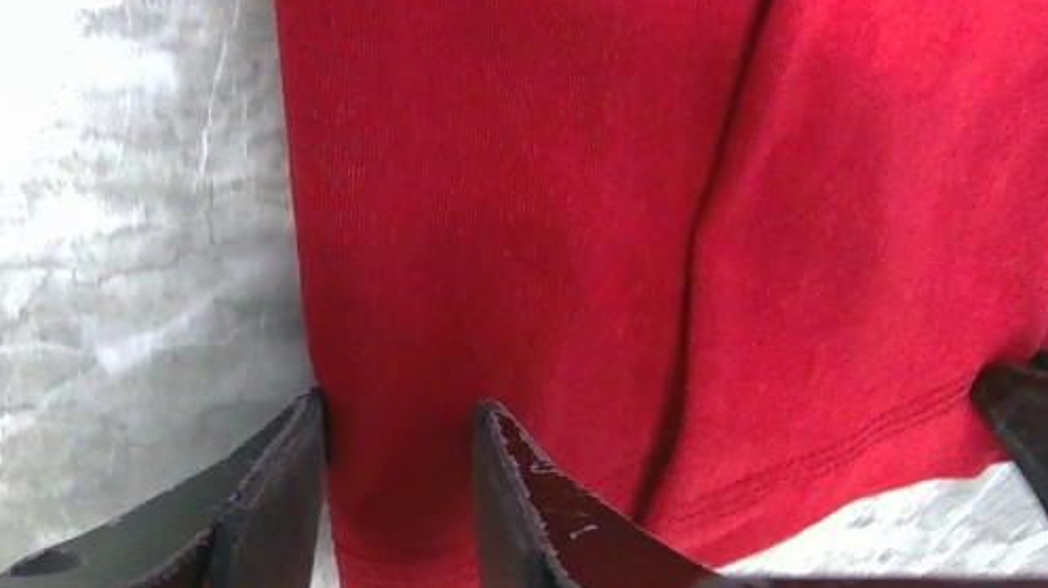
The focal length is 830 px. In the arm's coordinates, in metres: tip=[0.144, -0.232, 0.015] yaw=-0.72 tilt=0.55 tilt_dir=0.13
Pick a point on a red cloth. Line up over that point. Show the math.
Red cloth: at (696, 116)
Where the gripper would land: (388, 403)
Offset right in the picture ≈ 0.061 m
Offset up in the picture ≈ 0.049 m
Picture right, in the arm's axes = (cos(yaw), sin(yaw)) = (cos(-0.72), sin(-0.72)) = (0.752, -0.659)
Picture up, in the arm's axes = (-sin(yaw), cos(yaw)) = (0.659, 0.752)
Move = offset right × picture right + offset up × picture up = 0.061 × (0.752, -0.659) + 0.049 × (0.659, 0.752) = (0.078, -0.003) m
Goal = tip + move = (0.144, -0.232) + (0.078, -0.003) = (0.222, -0.235) m
Length of the move = √(0.078² + (-0.003)²) = 0.078 m
Lined up to begin with (within 0.02 m)? 0.078 ≥ 0.02, so no
